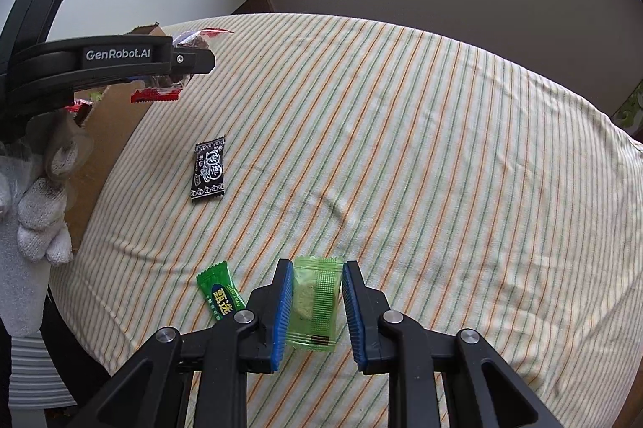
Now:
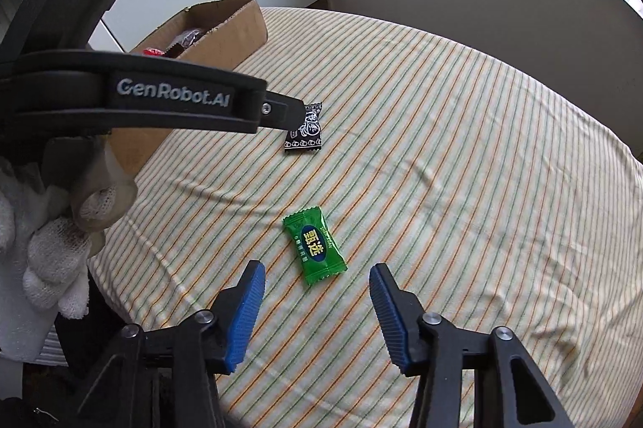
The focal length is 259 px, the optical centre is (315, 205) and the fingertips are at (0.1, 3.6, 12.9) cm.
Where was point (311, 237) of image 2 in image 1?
[220, 296]
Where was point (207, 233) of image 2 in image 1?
[142, 292]
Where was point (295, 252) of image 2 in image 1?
[210, 310]
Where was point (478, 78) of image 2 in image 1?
[410, 64]
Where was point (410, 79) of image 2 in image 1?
[323, 84]
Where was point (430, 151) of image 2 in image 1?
[344, 176]
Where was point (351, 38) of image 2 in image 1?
[262, 45]
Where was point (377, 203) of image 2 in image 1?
[283, 251]
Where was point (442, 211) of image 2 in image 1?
[358, 250]
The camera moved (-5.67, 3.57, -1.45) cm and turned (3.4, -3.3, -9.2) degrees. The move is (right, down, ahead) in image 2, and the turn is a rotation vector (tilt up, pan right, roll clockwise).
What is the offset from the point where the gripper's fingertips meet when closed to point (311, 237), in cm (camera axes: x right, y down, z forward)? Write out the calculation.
Match in image 1: (220, 296)
Lens distortion: too large to triangulate
Depth ≈ 16.1 cm
Right of the camera = (x - centre x) × depth / focal length = (311 - 315) × 16.1 / 259 = -0.2 cm
Down from the camera = (y - centre y) × depth / focal length = (237 - 205) × 16.1 / 259 = 2.0 cm
From the fingertips = (right, down, depth) - fingertips = (-0.2, 2.0, 16.1) - (0.1, 3.6, 12.9) = (-0.3, -1.6, 3.2) cm
Would closing now pinch that exact spot? no
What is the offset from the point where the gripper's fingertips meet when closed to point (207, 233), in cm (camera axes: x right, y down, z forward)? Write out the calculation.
Match in image 1: (142, 292)
Lens distortion: too large to triangulate
Depth ≈ 18.1 cm
Right of the camera ≈ -8.1 cm
Down from the camera ≈ 2.1 cm
From the fingertips = (right, down, depth) - fingertips = (-8.1, 2.1, 18.1) - (0.1, 3.6, 12.9) = (-8.2, -1.5, 5.2) cm
Would closing now pinch that exact spot? no
